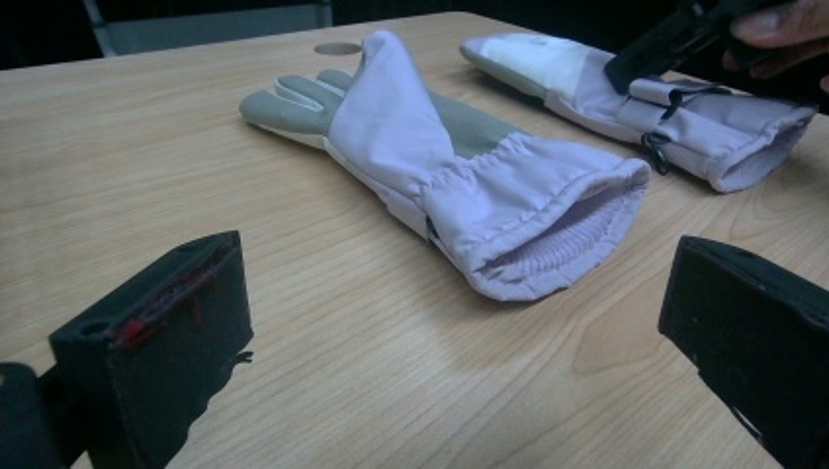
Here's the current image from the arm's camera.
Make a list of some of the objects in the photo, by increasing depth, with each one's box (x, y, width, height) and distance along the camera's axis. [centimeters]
1. white and gray glove: [240, 31, 409, 270]; 16.6 cm
2. white and gray glove: [459, 33, 356, 159]; 23.9 cm

